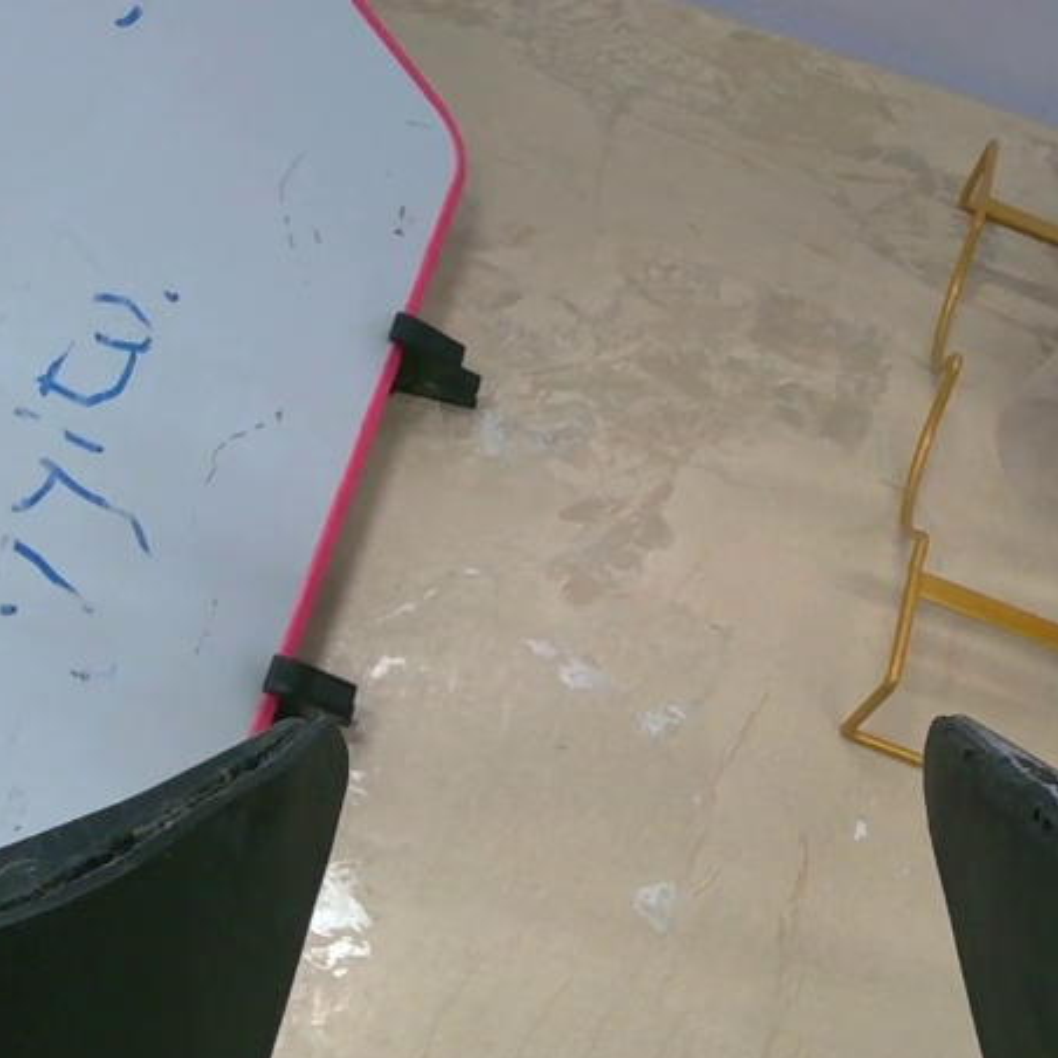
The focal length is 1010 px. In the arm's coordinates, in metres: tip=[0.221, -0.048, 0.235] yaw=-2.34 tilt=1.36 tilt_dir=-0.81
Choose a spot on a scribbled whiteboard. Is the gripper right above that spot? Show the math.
Scribbled whiteboard: pixel (57, 216)
Going straight down, the gripper lands at: (529, 972)
Error right in the picture ≈ -0.160 m
Error up in the picture ≈ 0.182 m
Picture right, in the arm's axes = (cos(yaw), sin(yaw)) = (cos(-2.34), sin(-2.34)) = (-0.696, -0.718)
Picture up, in the arm's axes = (-sin(yaw), cos(yaw)) = (0.718, -0.696)
Move = error right * picture right + error up * picture up = -0.160 * (-0.696, -0.718) + 0.182 * (0.718, -0.696) = (0.242, -0.012) m
Goal = tip + move = (0.221, -0.048) + (0.242, -0.012) = (0.463, -0.060) m
Length of the move = sqrt(0.242^2 + (-0.012)^2) = 0.242 m
Lined up (within 0.02 m)? 0.242 >= 0.02, so no
